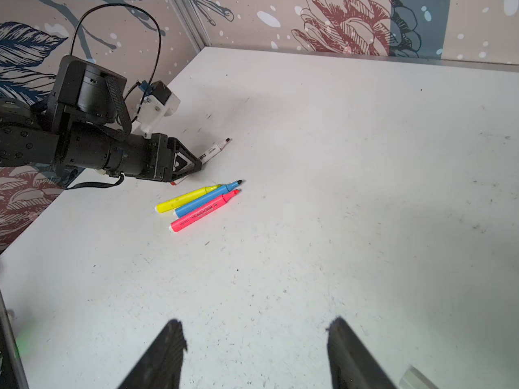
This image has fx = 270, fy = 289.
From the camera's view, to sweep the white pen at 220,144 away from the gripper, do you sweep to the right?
No
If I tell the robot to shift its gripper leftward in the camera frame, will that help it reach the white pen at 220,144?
Yes
